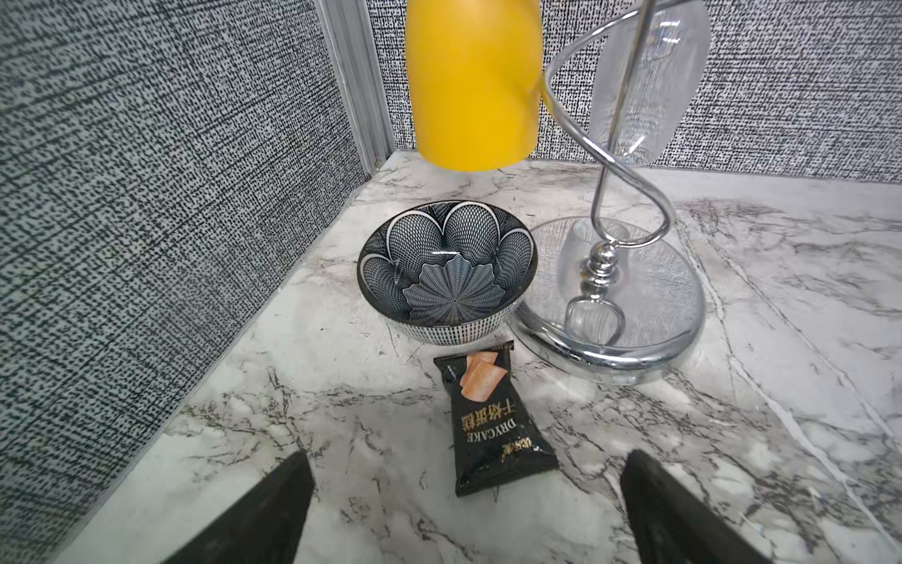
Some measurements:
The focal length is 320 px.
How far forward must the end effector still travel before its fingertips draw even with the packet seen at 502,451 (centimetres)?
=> 4.6 centimetres ahead.
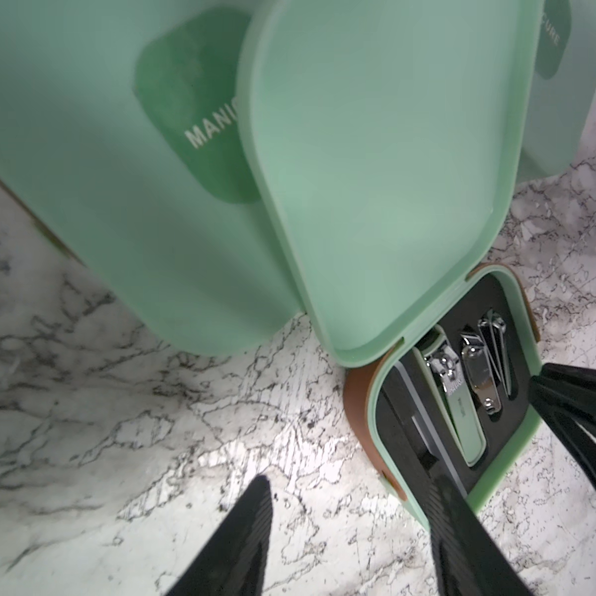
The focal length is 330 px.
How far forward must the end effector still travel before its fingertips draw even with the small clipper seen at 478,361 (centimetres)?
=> 7.5 centimetres ahead.
